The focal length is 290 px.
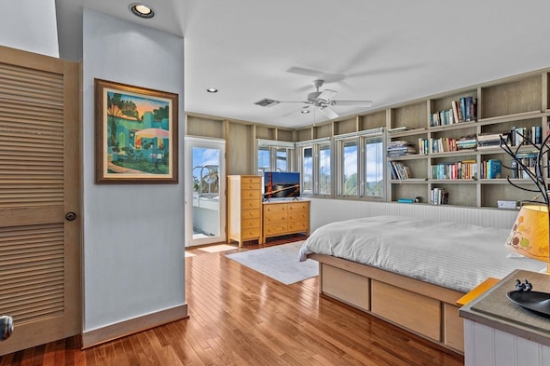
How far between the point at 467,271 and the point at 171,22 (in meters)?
2.93

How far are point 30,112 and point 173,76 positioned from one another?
3.65 ft

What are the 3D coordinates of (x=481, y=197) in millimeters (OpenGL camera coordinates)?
(2814, -201, -4025)

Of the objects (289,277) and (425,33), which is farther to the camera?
(289,277)

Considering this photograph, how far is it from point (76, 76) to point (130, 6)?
712 millimetres

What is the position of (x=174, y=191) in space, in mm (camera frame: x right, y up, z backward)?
(-904, -75, -2569)

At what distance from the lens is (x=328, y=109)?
13.0ft

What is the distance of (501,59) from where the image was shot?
3112 millimetres

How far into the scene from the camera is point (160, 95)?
8.09ft

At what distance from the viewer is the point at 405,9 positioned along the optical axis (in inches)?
85.8

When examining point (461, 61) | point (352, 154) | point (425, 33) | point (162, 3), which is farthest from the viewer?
point (352, 154)

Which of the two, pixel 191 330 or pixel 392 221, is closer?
pixel 191 330

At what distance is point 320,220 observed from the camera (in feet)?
20.2

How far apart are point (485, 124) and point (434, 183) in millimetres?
1074

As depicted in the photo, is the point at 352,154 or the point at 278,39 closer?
the point at 278,39

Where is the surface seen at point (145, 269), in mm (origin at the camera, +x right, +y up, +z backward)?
(-1088, -729, -2405)

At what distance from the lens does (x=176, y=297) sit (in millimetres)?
2586

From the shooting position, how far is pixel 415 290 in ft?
7.64

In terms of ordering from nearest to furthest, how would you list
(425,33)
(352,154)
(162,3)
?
1. (162,3)
2. (425,33)
3. (352,154)

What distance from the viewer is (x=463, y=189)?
4.27 m

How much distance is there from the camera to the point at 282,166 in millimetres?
6937

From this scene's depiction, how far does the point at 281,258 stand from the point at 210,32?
3.36 meters

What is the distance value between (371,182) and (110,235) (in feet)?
14.9
